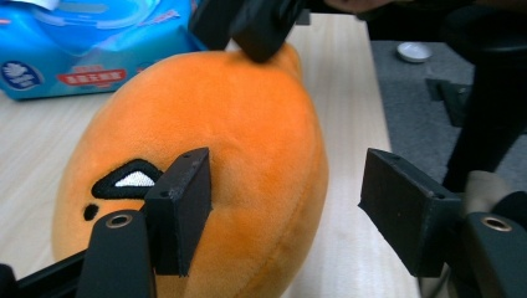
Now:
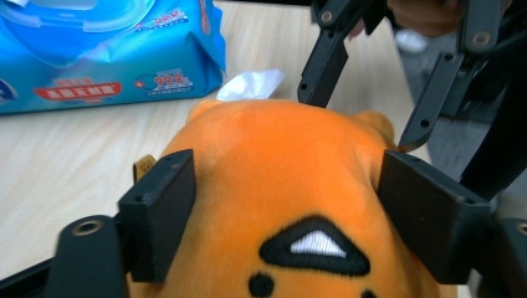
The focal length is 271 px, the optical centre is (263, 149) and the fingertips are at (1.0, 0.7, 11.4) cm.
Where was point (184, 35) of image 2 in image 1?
[175, 28]
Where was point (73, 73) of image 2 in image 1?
[88, 61]
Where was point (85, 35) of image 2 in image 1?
[98, 31]
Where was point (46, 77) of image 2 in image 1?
[67, 65]
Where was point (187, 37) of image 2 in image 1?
[178, 30]
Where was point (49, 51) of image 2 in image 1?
[69, 43]
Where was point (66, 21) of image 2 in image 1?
[84, 21]
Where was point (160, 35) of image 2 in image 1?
[157, 29]
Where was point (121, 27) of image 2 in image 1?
[127, 25]
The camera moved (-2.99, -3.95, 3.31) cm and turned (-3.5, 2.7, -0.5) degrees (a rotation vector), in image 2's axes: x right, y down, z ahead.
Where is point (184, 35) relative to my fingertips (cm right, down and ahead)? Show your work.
Match in image 1: (175, 28)
Lens distortion: small
Without the rotation = (175, 28) rotated by (3.5, -2.7, 0.5) degrees = (159, 4)
Parallax in y = 4 - 35 = -31 px
Pixels from centre = 4 - 149 = -145 px
Depth = (focal length * move down - pixels from centre * move ahead) / parallax = (271 * (-3.95) - (-145) * 3.31) / (-31) = (-1070.45 - (-479.95)) / (-31) = -590.5 / (-31) = 19.0 cm
Right of the camera = (x - centre x) * depth / focal length = (184 - 263) * 19.0 / 271 = -5.5 cm
Down from the camera = (y - centre y) * depth / focal length = (35 - 149) * 19.0 / 271 = -8.0 cm
Offset = (right, down, depth) - fingertips = (-5.5, -8.0, 19.0) - (1.0, 0.7, 11.4) = (-6.5, -8.7, 7.6) cm
Would the fingertips close on that exact spot? no
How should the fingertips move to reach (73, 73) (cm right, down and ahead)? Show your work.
Match in image 1: (88, 61)
Lens distortion: small
Without the rotation = (88, 61) rotated by (3.5, -2.7, 0.5) degrees = (66, 37)
Parallax in y = 37 - 73 = -36 px
Pixels from centre = 37 - 149 = -112 px
Depth = (focal length * move down - pixels from centre * move ahead) / parallax = (271 * (-3.95) - (-112) * 3.31) / (-36) = (-1070.45 - (-370.72)) / (-36) = -699.73 / (-36) = 19.4 cm
Right of the camera = (x - centre x) * depth / focal length = (73 - 263) * 19.4 / 271 = -13.6 cm
Down from the camera = (y - centre y) * depth / focal length = (73 - 149) * 19.4 / 271 = -5.4 cm
Offset = (right, down, depth) - fingertips = (-13.6, -5.4, 19.4) - (1.0, 0.7, 11.4) = (-14.6, -6.1, 8.0) cm
Would the fingertips close on that exact spot? no
